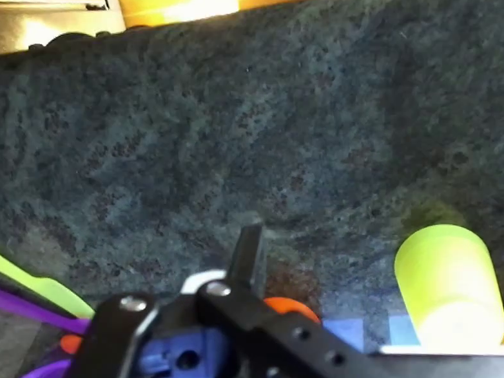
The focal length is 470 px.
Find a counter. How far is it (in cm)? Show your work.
Position in the image: (271, 136)
Edge pixels: (280, 5), (324, 315)
Size in pixels = √((324 - 280)² + (315 - 5)²) = 313 px
True size ≈ 25.5 cm
Depth = focal length × true size / size in pixels = 470 × 25.5 / 313 = 38.3 cm
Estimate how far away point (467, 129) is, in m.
0.342
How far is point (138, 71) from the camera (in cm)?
35.4
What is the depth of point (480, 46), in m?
0.320
